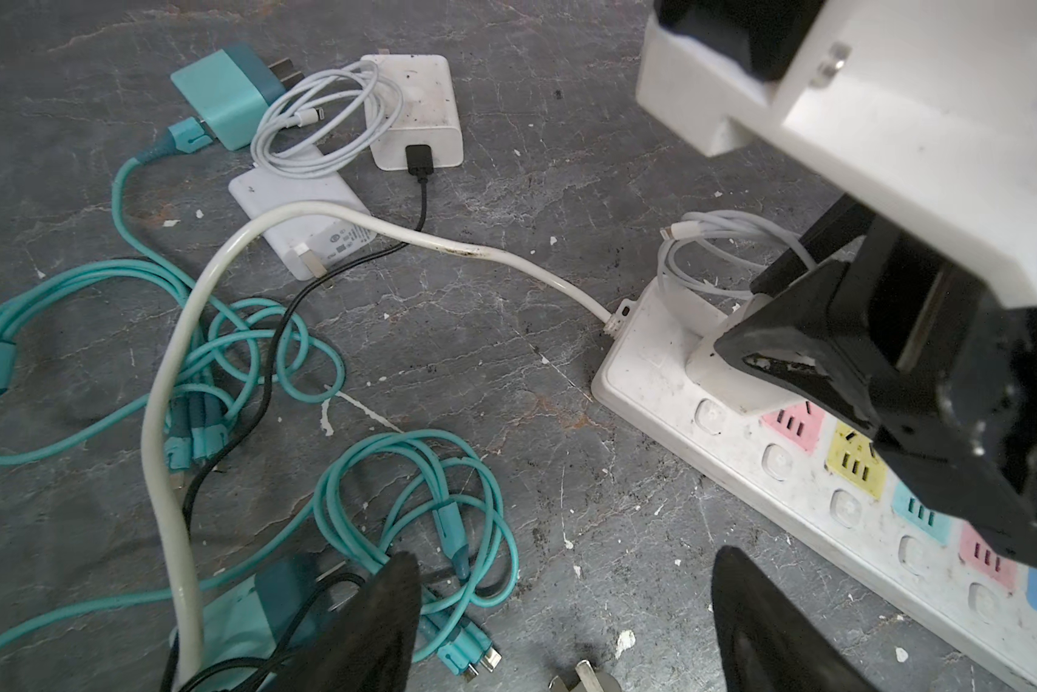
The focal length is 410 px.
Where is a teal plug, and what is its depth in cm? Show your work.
Pixel: (230, 95)
Opposite edges: (199, 117), (264, 64)
Apparent span = √((264 − 199)² + (117 − 64)²) = 84 px
Physical span ≈ 4.8 cm
Depth = focal length × physical span ÷ apparent span = 410 × 4.8 ÷ 84 = 23.4 cm
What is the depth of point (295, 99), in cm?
25.1
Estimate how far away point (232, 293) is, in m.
0.224
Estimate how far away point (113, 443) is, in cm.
19.1
